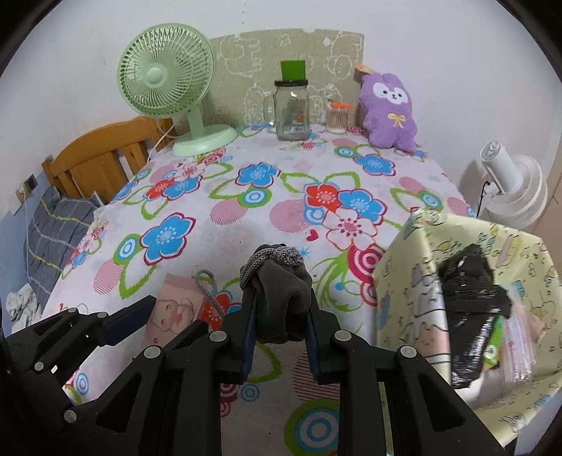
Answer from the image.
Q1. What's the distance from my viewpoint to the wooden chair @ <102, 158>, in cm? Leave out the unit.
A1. 59.2

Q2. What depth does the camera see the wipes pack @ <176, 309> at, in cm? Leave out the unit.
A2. 13.1

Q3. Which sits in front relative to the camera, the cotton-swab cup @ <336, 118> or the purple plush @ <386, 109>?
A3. purple plush

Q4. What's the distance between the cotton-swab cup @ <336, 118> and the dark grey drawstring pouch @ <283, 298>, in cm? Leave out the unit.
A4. 48.9

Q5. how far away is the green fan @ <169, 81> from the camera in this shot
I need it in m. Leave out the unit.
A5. 0.276

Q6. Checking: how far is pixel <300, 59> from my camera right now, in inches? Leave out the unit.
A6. 15.8

